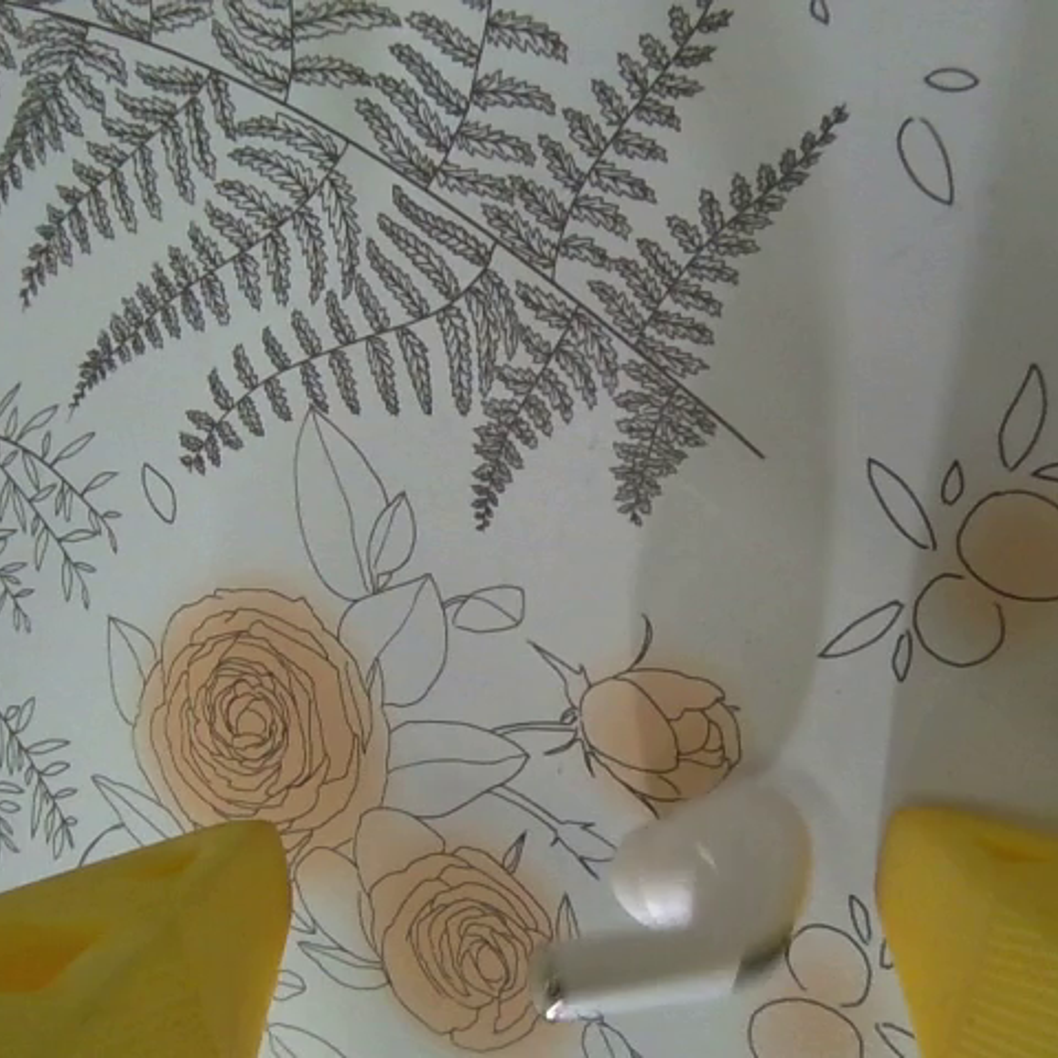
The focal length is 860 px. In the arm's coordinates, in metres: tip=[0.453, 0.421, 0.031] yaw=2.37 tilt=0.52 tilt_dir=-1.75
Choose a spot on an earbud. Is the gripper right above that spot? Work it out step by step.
Earbud: pixel (713, 876)
Spot straight below the gripper: (612, 822)
Gap right in the picture ≈ 0.013 m
Gap up in the picture ≈ -0.006 m
Picture right, in the arm's axes = (cos(yaw), sin(yaw)) = (cos(2.37), sin(2.37)) = (-0.717, 0.697)
Picture up, in the arm's axes = (-sin(yaw), cos(yaw)) = (-0.697, -0.717)
Move = gap right × picture right + gap up × picture up = 0.013 × (-0.717, 0.697) + (-0.006) × (-0.697, -0.717) = (-0.005, 0.013) m
New position = tip + move = (0.453, 0.421) + (-0.005, 0.013) = (0.448, 0.434) m
Distance to move = √((-0.005)² + 0.013²) = 0.014 m
Lined up (within 0.02 m)? 0.014 < 0.02, so yes
